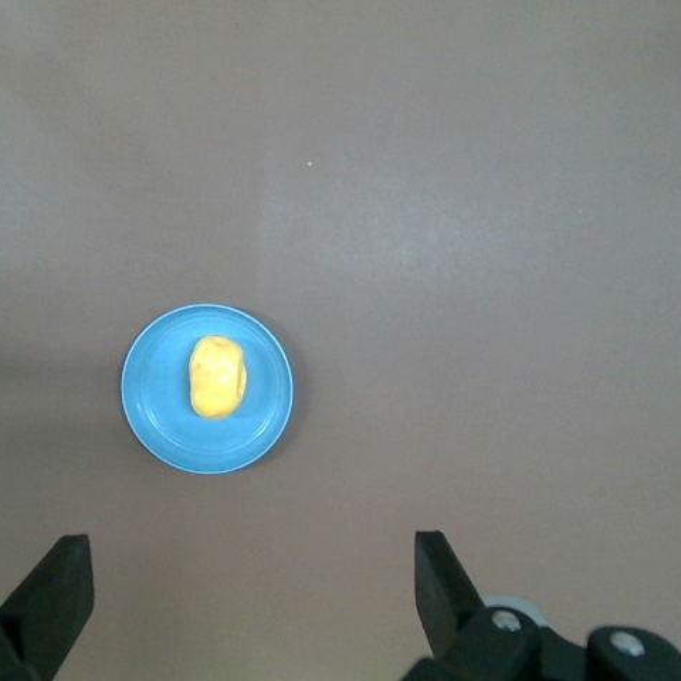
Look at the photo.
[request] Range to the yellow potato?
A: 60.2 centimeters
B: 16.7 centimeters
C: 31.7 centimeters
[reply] A
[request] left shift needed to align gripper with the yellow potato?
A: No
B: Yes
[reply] B
